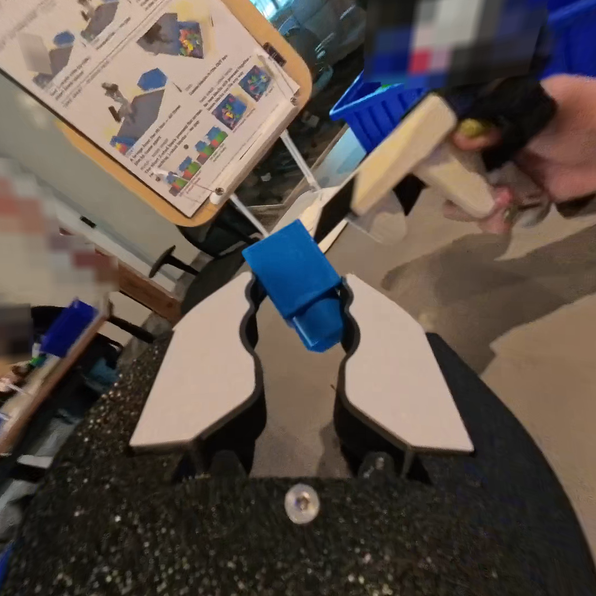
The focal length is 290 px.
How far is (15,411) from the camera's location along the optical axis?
1513 millimetres

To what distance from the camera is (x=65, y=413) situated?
70.76 inches

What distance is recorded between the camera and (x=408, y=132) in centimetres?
12.4

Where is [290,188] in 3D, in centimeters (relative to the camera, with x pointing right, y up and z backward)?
(-7.6, 112.8, -302.5)

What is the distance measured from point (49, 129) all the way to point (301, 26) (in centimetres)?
276.2

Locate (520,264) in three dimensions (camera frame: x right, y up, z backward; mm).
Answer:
(194, 29, -256)

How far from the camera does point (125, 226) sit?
3375 mm

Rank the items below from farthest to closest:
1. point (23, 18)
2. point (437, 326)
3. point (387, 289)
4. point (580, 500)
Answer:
point (23, 18) > point (387, 289) > point (437, 326) > point (580, 500)

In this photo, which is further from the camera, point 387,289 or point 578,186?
point 387,289

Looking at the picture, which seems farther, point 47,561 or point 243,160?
point 243,160

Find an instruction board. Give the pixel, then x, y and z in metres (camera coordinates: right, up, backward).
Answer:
[138,80], at (-0.221, 0.301, -0.408)

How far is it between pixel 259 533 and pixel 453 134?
0.161 metres

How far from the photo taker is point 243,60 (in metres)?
0.451

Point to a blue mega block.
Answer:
(291, 274)

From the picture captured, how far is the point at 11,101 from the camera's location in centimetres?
269.4

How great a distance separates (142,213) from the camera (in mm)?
3445

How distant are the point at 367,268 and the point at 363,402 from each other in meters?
0.329

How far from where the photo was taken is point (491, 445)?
0.205 feet

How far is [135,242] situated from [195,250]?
27.07 inches
